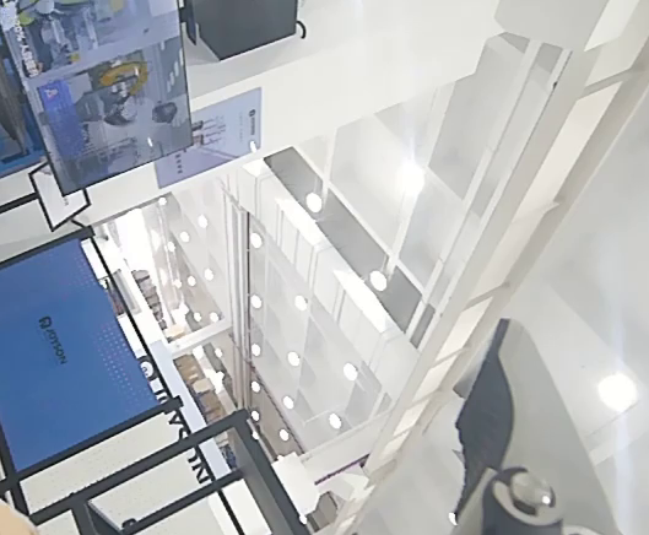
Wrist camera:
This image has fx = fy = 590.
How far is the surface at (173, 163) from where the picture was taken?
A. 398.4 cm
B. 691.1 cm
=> A
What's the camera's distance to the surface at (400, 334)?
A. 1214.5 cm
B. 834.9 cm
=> B
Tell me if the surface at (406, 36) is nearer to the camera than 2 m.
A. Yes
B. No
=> B
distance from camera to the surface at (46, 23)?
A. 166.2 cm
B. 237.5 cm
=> B
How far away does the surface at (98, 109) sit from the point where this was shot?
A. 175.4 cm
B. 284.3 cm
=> B
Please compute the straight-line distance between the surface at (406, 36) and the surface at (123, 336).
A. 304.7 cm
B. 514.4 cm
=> A
